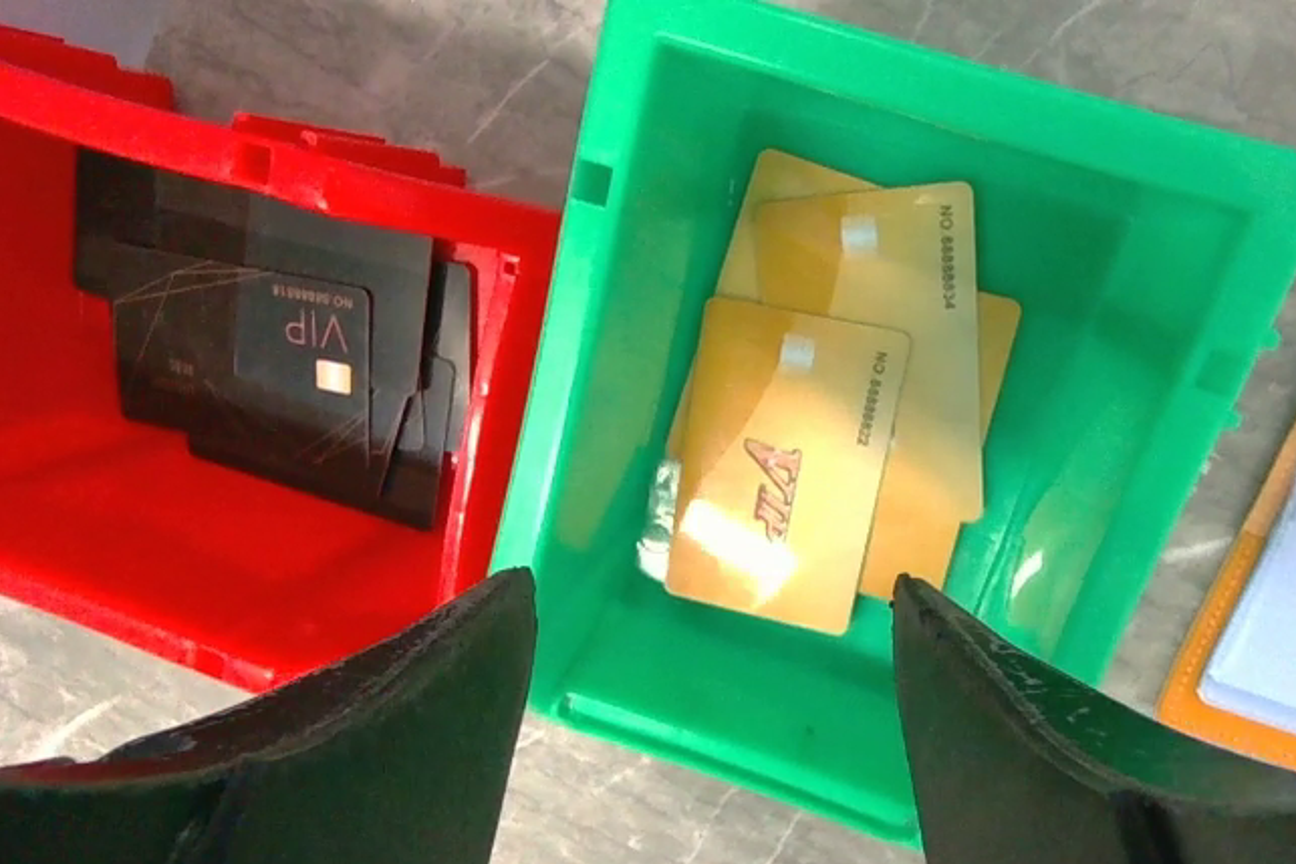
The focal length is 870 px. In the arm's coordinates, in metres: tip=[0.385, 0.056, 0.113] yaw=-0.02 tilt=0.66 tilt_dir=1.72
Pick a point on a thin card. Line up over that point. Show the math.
Thin card: at (801, 373)
Going straight down, the gripper lands at: (769, 475)
Error right in the picture ≈ 0.008 m
Error up in the picture ≈ 0.027 m
Picture right, in the arm's axes = (cos(yaw), sin(yaw)) = (cos(-0.02), sin(-0.02)) = (1.000, -0.020)
Picture up, in the arm's axes = (-sin(yaw), cos(yaw)) = (0.020, 1.000)
Move = error right × picture right + error up × picture up = 0.008 × (1.000, -0.020) + 0.027 × (0.020, 1.000) = (0.009, 0.027) m
Goal = tip + move = (0.385, 0.056) + (0.009, 0.027) = (0.394, 0.083) m
Length of the move = √(0.009² + 0.027²) = 0.028 m
Lined up already (within 0.02 m)? 0.028 ≥ 0.02, so no
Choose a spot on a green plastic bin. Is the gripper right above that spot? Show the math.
Green plastic bin: at (1168, 240)
Going straight down, the gripper lands at: (769, 475)
Error right in the picture ≈ 0.085 m
Error up in the picture ≈ 0.060 m
Picture right, in the arm's axes = (cos(yaw), sin(yaw)) = (cos(-0.02), sin(-0.02)) = (1.000, -0.020)
Picture up, in the arm's axes = (-sin(yaw), cos(yaw)) = (0.020, 1.000)
Move = error right × picture right + error up × picture up = 0.085 × (1.000, -0.020) + 0.060 × (0.020, 1.000) = (0.086, 0.058) m
Goal = tip + move = (0.385, 0.056) + (0.086, 0.058) = (0.471, 0.114) m
Length of the move = √(0.086² + 0.058²) = 0.104 m
Lined up (within 0.02 m)? 0.104 ≥ 0.02, so no
